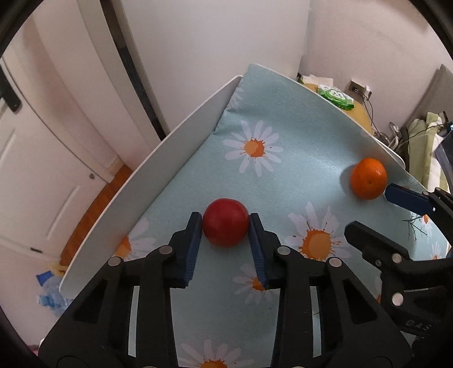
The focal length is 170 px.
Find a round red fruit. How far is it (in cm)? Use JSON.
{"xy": [225, 222], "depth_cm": 10.3}
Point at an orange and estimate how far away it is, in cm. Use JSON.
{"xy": [369, 178], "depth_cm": 10.6}
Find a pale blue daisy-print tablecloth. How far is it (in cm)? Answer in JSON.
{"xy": [297, 136], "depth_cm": 14.8}
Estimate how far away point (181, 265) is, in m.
0.071
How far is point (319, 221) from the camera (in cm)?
12.1
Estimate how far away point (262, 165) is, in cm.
14.8
